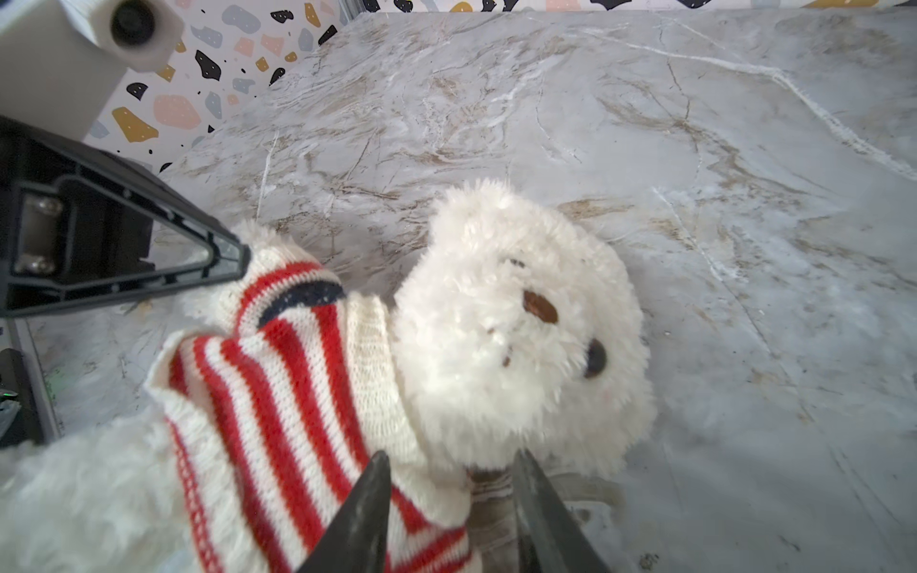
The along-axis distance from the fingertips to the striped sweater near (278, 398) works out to 43 millimetres.
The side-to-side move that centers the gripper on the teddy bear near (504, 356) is 21 millimetres right.
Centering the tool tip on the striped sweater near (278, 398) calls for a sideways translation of 73 millimetres left.
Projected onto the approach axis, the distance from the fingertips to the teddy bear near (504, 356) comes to 33 millimetres.
